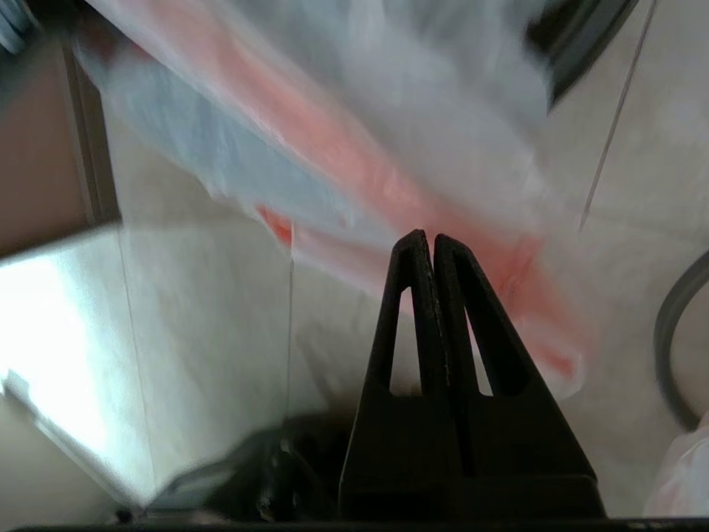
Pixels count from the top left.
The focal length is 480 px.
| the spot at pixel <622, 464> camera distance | 47.5 cm |
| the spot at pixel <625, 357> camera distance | 43.4 cm |
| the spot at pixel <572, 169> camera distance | 39.4 cm |
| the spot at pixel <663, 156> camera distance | 35.7 cm |
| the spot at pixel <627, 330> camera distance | 42.4 cm |
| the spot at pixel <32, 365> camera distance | 106.1 cm |
